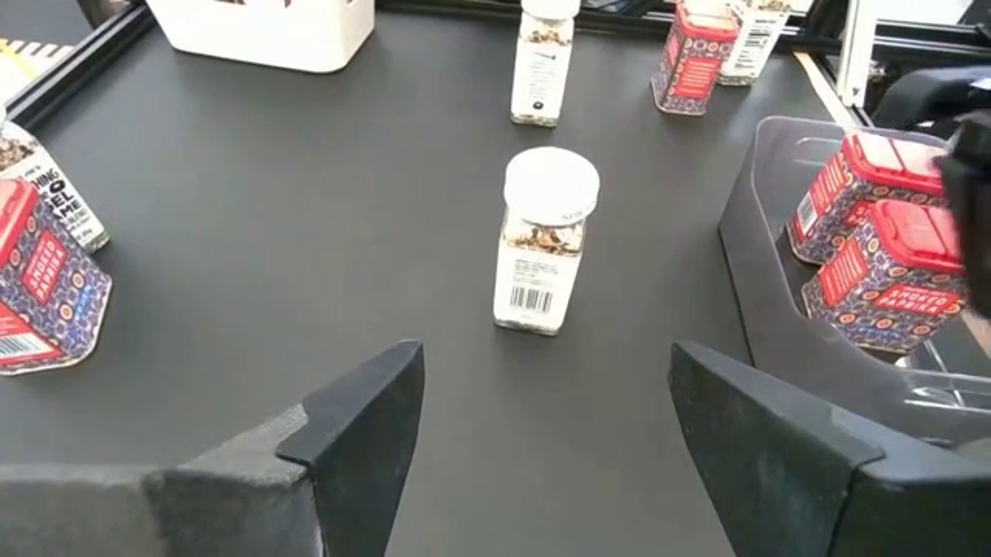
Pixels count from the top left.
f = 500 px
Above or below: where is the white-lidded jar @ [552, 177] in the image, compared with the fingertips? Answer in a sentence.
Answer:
In the image, the white-lidded jar @ [552, 177] is above the fingertips.
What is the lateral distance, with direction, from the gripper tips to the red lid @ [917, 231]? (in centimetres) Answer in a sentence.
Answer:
The TCP must translate sideways to align with the red lid @ [917, 231], by 21.3 cm right.
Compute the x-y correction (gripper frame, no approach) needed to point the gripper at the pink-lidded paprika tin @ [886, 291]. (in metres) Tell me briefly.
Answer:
It's 0.201 m right and 0.041 m down.
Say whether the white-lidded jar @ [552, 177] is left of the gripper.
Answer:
nope
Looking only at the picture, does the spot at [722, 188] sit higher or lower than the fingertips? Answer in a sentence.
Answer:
In the picture, the spot at [722, 188] appears higher than the fingertips.
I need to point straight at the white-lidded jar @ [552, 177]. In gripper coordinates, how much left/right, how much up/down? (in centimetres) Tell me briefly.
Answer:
Move the gripper 1.5 cm right and 2.1 cm up.
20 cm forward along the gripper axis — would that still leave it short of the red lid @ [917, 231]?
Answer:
nope
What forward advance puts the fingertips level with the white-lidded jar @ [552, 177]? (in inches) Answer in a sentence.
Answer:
For the fingertips to be even with the white-lidded jar @ [552, 177], the arm must advance 5.9 in.
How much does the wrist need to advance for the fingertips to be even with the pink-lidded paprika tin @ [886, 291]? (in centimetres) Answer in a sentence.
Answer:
Along where the gripper points, the separation between its tips and the pink-lidded paprika tin @ [886, 291] is 15.8 cm.
